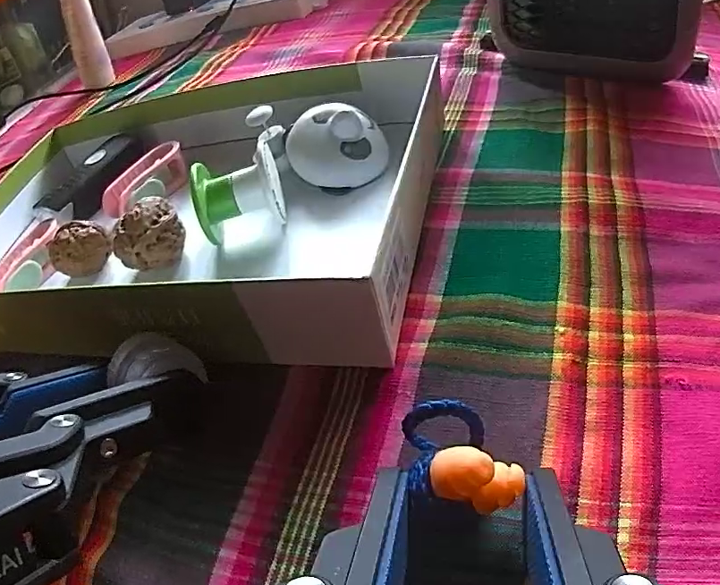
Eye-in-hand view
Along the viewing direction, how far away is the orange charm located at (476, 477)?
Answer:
10.6 cm
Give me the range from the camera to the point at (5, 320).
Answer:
18.3 cm
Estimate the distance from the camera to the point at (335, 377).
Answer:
15.8 cm
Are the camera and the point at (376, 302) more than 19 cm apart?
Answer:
Nope
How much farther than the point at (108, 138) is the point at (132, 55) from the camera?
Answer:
23.9 cm
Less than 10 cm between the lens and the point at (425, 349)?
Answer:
Nope
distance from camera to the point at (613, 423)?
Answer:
12.7 cm
